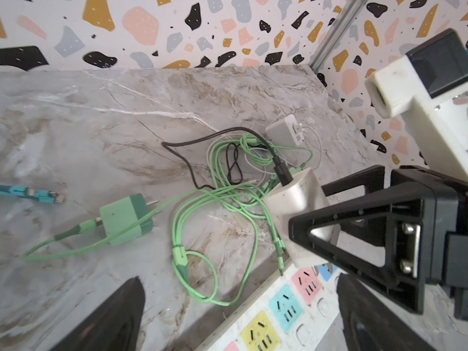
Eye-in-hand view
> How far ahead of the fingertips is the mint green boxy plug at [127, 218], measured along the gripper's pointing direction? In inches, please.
Estimated 4.9in.
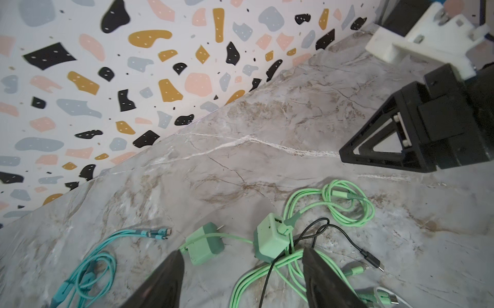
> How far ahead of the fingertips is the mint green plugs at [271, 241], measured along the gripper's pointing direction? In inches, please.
Estimated 3.3in.
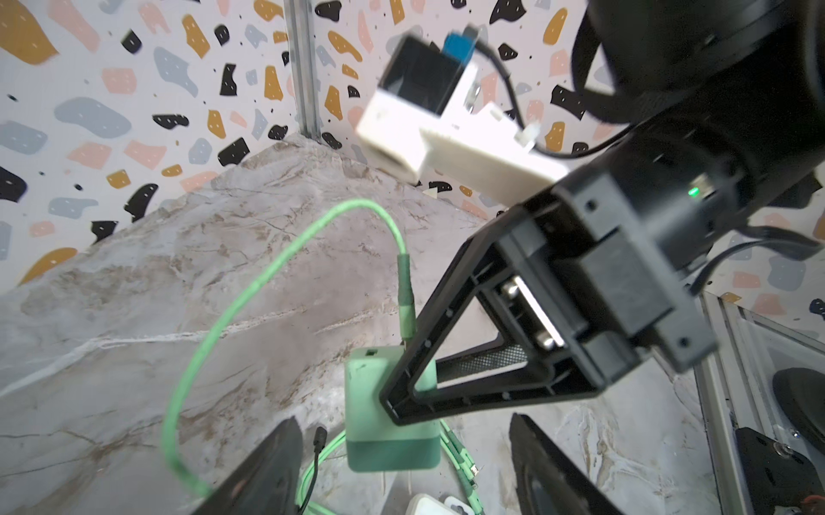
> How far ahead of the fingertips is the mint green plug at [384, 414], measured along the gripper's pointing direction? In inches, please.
Estimated 0.7in.
